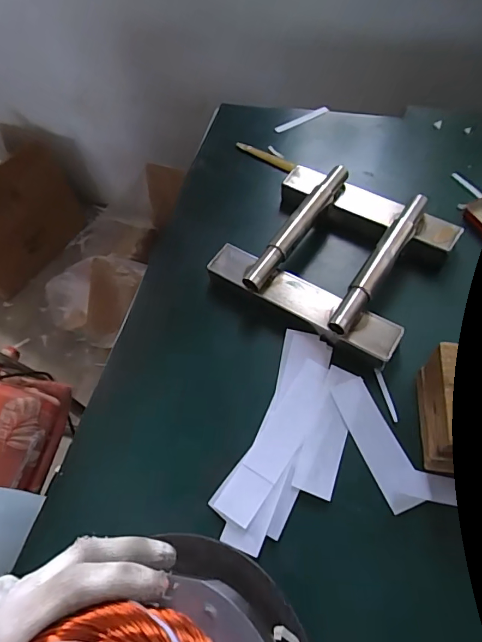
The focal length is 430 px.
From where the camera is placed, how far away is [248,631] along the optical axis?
8.26 inches

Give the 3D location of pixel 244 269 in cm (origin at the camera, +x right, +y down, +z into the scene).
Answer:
(0.4, -5.2, 42.6)

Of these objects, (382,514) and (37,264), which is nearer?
(382,514)

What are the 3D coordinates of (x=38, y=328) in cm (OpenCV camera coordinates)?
(-61.8, 2.4, 129.9)

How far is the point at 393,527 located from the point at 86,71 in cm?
122.3

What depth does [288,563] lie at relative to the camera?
12.51 inches

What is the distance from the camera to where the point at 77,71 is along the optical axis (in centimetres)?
110.5

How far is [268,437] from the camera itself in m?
0.36

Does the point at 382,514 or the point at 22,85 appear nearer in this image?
the point at 382,514

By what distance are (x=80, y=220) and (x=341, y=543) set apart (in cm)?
138.7

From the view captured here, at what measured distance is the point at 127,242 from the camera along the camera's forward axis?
1.09 m

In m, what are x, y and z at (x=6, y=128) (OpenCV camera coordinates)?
(-0.718, -0.589, 1.304)

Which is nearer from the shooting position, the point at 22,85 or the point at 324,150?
the point at 324,150

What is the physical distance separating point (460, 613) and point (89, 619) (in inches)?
9.97

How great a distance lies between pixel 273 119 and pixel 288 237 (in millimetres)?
243

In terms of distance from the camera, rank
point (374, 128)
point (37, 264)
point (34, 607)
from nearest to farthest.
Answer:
1. point (34, 607)
2. point (374, 128)
3. point (37, 264)

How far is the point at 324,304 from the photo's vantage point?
39.9 centimetres

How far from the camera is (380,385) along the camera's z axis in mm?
382

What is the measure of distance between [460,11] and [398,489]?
970 millimetres

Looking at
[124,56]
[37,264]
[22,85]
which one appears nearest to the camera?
[124,56]

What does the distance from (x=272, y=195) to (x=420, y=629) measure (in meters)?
0.43

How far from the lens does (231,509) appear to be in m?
0.33

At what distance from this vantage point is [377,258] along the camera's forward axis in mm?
393
